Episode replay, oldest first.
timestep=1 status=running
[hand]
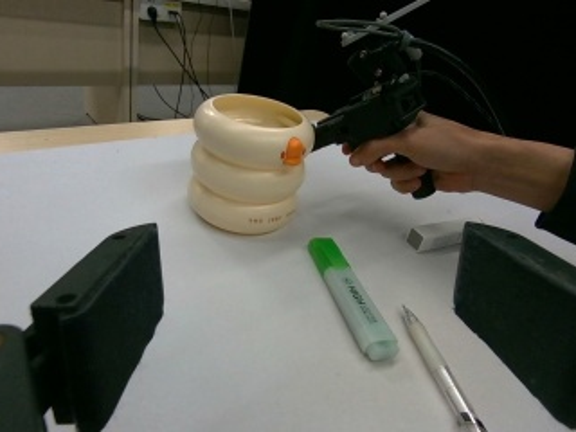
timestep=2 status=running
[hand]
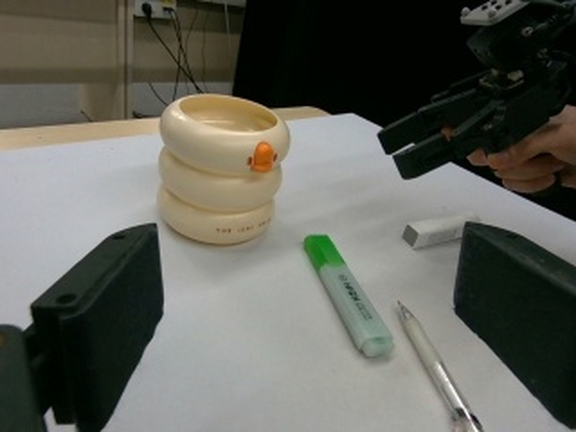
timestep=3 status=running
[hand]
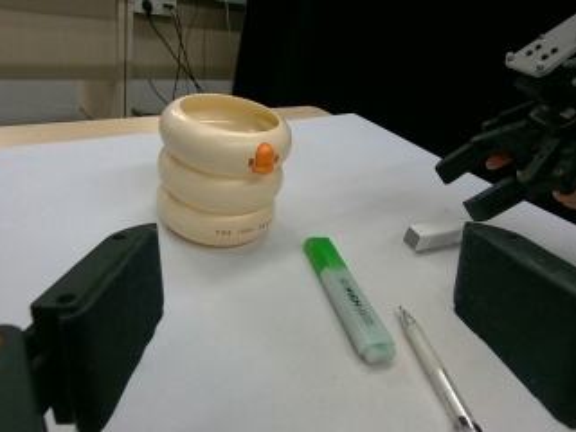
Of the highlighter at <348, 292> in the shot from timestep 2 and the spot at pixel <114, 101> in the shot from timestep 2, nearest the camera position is the highlighter at <348, 292> in the shot from timestep 2.
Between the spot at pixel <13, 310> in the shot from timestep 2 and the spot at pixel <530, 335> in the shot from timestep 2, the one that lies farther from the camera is the spot at pixel <13, 310> in the shot from timestep 2.
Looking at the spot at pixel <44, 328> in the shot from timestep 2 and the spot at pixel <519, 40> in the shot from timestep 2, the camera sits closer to the spot at pixel <44, 328> in the shot from timestep 2.
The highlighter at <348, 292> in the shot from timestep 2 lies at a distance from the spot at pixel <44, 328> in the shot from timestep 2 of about 24.8 cm.
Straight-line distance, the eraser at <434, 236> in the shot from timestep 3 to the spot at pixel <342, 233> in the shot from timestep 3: 8.8 cm.
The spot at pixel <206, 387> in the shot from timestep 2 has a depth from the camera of 21.6 cm.
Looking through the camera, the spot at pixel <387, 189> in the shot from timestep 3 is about 49.1 cm away.
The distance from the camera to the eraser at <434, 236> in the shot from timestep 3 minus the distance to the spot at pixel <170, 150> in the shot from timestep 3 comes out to 9.8 cm.
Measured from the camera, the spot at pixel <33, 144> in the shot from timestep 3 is 38.8 cm away.
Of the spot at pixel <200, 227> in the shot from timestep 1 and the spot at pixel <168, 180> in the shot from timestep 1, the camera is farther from the spot at pixel <168, 180> in the shot from timestep 1.
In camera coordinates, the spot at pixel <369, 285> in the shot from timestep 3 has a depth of 32.5 cm.
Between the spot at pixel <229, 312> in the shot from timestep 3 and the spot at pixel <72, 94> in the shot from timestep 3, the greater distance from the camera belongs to the spot at pixel <72, 94> in the shot from timestep 3.
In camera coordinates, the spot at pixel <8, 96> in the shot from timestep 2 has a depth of 208.3 cm.
